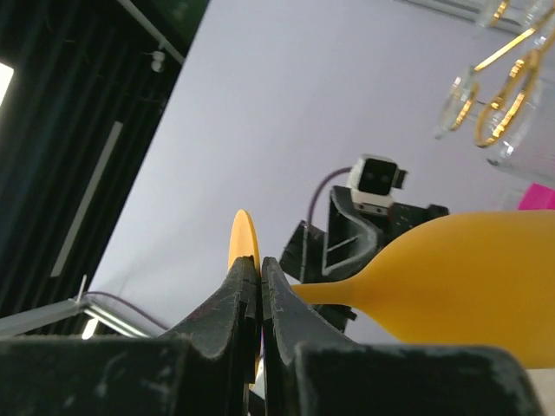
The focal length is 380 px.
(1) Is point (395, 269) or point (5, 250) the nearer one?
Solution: Pretty sure it's point (395, 269).
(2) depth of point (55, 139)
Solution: Around 2.09 m.
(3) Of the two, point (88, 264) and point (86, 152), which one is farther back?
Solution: Point (88, 264).
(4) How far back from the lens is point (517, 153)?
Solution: Somewhere near 0.26 m.
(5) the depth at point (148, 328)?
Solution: The camera is 0.97 m from point (148, 328).
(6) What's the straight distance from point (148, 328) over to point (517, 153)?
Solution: roughly 0.93 m
